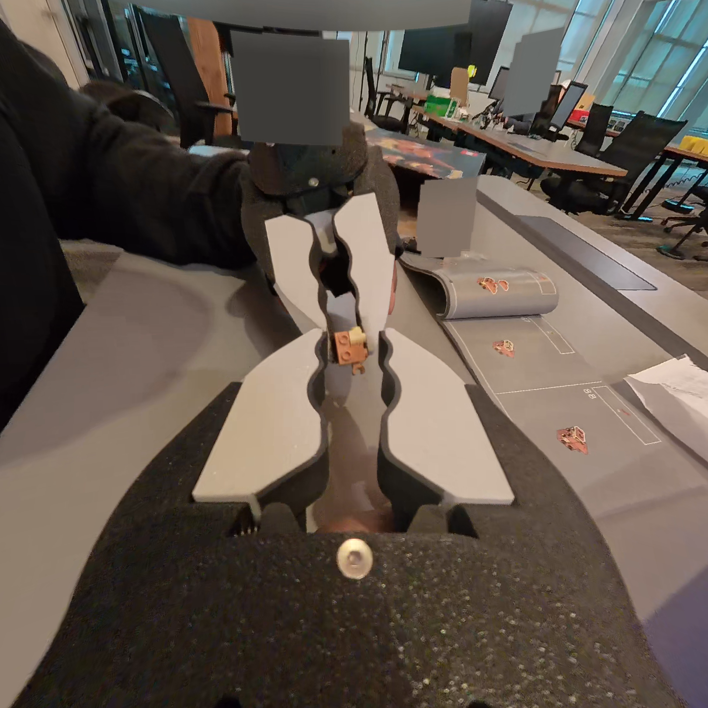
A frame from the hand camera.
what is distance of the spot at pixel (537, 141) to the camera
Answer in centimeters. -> 256.3 centimeters.
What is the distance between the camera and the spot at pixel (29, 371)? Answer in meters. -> 0.198 meters.
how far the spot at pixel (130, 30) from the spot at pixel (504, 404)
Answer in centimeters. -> 283.4 centimeters.
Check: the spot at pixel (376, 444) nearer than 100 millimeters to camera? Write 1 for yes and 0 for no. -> 0
